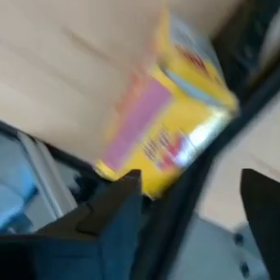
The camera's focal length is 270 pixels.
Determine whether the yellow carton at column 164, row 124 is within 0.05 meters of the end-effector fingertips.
Yep
